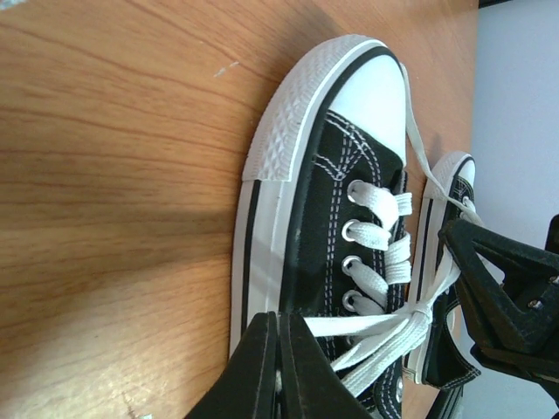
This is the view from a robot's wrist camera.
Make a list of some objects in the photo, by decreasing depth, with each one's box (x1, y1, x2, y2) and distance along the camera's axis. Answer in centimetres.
black and white sneaker: [404, 151, 480, 389], 30.7 cm
black and white sneaker: [231, 35, 456, 418], 13.5 cm

